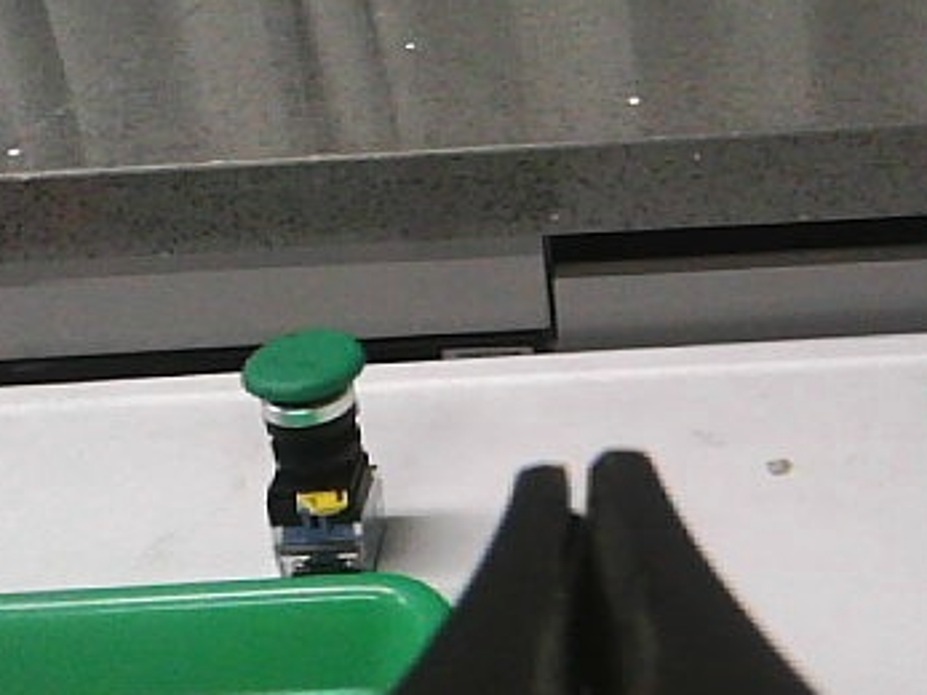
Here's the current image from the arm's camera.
- the green button seen at [308, 364] approach depth from the gripper tips: 271 millimeters
- the green button seen at [308, 364] lateral offset from jaws: left 88 millimeters
